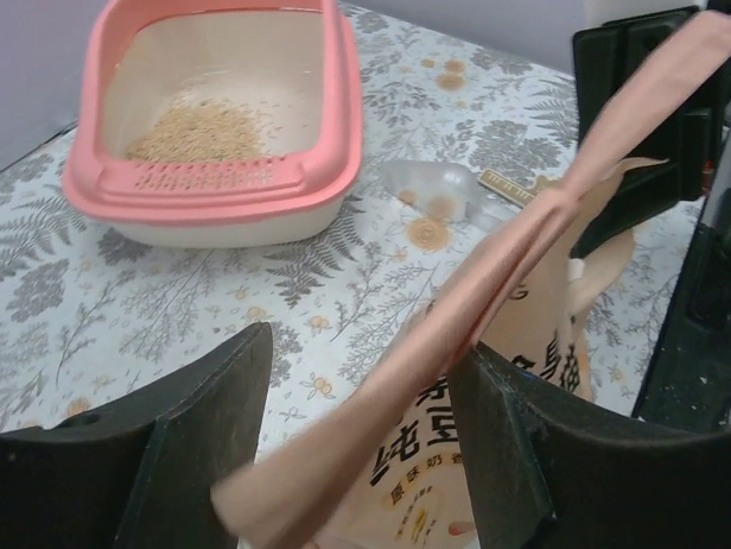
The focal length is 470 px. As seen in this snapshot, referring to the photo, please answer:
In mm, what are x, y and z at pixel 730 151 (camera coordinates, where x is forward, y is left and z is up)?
(571, -449, 151)

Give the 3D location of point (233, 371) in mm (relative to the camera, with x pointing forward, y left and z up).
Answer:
(110, 31, -23)

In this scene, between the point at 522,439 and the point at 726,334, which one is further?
the point at 726,334

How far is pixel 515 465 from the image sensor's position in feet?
0.279

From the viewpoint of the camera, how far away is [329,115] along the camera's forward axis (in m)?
0.432

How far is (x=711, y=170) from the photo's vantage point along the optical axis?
0.852ft

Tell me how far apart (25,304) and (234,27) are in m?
0.424

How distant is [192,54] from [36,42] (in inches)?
6.99

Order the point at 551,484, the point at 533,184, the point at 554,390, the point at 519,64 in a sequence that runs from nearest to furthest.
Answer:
1. the point at 551,484
2. the point at 554,390
3. the point at 533,184
4. the point at 519,64

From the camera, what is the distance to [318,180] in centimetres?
40.9

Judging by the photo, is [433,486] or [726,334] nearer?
[433,486]

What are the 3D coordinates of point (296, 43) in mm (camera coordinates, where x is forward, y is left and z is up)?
(615, 92, 305)

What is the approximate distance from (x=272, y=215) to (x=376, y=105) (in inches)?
11.64

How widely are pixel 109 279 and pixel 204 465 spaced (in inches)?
16.89

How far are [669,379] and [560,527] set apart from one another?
0.412 metres

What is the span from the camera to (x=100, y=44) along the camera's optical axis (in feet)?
1.511

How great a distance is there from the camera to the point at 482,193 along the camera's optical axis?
0.505 metres

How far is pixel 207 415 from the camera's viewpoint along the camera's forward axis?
0.092 m

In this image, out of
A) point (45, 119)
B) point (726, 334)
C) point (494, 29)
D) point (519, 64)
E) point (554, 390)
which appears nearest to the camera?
point (554, 390)

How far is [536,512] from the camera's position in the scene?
0.074 meters

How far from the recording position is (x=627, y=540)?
5.5 cm

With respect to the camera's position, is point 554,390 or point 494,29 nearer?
point 554,390

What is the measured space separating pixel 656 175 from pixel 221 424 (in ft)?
0.875
